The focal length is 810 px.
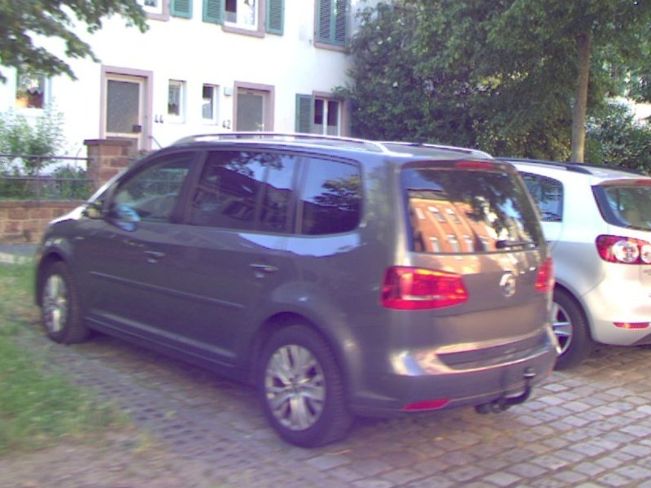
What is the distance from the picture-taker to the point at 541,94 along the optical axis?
664 inches

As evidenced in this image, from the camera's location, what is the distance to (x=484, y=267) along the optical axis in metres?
4.24

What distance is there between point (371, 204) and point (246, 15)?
1617cm

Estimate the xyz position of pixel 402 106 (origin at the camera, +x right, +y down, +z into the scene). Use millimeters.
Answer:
(1791, -3097, 18829)

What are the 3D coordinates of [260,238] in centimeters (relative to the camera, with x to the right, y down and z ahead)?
(-37, -3, 461)

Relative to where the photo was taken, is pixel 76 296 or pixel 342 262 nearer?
pixel 342 262

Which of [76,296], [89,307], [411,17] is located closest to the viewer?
[89,307]

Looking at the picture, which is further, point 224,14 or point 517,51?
point 224,14

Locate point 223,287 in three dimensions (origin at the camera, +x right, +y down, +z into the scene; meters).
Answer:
(-0.62, 0.25, 4.88)

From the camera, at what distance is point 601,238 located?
246 inches

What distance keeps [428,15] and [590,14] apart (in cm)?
326

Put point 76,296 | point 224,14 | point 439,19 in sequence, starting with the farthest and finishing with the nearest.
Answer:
point 224,14 → point 439,19 → point 76,296

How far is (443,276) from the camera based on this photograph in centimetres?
418

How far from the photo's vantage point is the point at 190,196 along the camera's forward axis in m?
5.16

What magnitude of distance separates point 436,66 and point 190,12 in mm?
5858

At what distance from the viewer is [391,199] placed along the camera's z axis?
13.6 ft

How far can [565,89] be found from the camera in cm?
1832

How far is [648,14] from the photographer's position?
15389 mm

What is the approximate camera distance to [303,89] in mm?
20465

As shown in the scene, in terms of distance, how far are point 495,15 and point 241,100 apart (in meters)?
6.96

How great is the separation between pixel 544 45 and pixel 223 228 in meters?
12.5

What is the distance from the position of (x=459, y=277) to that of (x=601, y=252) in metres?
2.43

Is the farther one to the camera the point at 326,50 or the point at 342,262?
the point at 326,50
